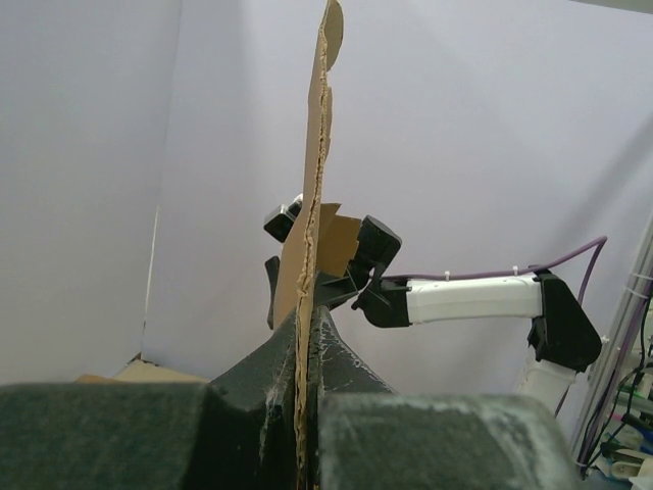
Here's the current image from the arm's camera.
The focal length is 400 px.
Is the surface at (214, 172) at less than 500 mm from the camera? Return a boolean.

False

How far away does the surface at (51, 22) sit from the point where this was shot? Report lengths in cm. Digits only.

54.0

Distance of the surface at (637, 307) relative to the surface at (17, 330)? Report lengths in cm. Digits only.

110.6

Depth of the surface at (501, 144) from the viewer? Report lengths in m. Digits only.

0.791

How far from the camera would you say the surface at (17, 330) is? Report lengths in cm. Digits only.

60.3

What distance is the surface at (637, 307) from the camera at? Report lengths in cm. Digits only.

78.1

